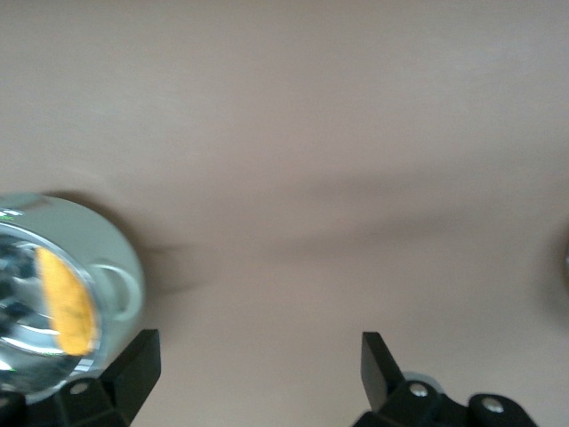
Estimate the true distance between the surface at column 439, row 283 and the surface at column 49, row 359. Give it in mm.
Just about 583 mm.
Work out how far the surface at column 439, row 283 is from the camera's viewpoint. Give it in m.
Somewhere near 0.546 m.
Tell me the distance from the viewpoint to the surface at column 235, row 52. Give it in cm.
I'd say 45.3 cm.
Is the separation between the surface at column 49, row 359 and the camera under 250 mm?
No.
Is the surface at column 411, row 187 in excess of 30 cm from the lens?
Yes.
